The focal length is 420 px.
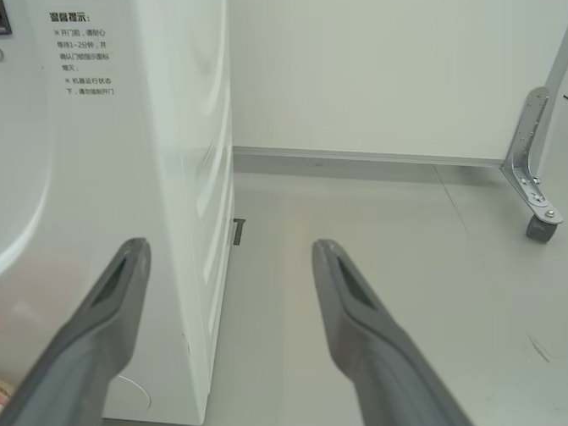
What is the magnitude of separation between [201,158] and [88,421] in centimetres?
32.1

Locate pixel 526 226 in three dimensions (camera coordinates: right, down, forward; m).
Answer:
(0.448, 0.025, 0.854)

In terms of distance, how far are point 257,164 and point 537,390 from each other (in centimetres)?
65.2

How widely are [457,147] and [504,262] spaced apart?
0.24m

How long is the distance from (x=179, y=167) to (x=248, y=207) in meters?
0.56

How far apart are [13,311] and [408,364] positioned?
362 mm

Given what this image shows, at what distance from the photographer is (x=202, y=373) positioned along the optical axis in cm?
43.2

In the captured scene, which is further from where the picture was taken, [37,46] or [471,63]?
[471,63]

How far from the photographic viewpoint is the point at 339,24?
2.403 ft

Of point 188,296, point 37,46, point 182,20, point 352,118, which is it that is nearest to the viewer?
point 37,46

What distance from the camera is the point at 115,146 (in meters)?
0.24

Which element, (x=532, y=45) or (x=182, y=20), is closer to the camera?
(x=182, y=20)

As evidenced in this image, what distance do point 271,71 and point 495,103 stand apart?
16.26 inches

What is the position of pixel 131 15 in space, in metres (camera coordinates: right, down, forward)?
(-0.074, -0.097, 0.195)

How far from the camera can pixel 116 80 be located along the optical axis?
21.3 centimetres

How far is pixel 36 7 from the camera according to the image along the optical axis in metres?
0.19

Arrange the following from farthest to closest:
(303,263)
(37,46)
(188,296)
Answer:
(303,263), (188,296), (37,46)

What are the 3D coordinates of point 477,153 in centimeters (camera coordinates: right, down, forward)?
(37.9, -11.8, 89.6)

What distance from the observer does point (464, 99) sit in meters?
0.82

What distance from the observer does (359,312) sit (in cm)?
8.5

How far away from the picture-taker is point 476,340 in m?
0.63

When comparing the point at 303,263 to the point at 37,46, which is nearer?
the point at 37,46

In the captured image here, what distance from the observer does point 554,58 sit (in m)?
0.77
